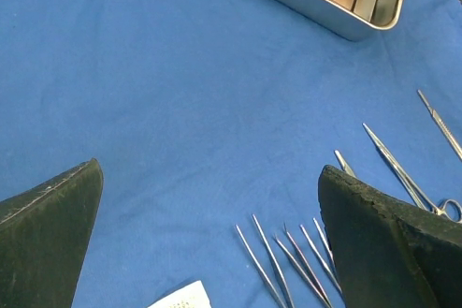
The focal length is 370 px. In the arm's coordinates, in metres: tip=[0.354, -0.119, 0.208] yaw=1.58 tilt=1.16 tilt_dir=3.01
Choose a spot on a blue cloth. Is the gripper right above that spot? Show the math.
Blue cloth: at (82, 33)
Going straight down, the gripper lands at: (146, 201)
Gap right in the image: about -0.069 m
Gap up in the image: about 0.154 m
Image right, in the arm's axes = (cos(yaw), sin(yaw)) = (cos(1.58), sin(1.58)) = (-0.009, 1.000)
Image up, in the arm's axes = (-sin(yaw), cos(yaw)) = (-1.000, -0.009)
Move = gap right * image right + gap up * image up = -0.069 * (-0.009, 1.000) + 0.154 * (-1.000, -0.009) = (-0.153, -0.070) m
New position = tip + move = (0.354, -0.119) + (-0.153, -0.070) = (0.201, -0.189) m
Distance to move = sqrt((-0.153)^2 + (-0.070)^2) = 0.168 m
Lined up (within 0.02 m)? 0.168 >= 0.02, so no
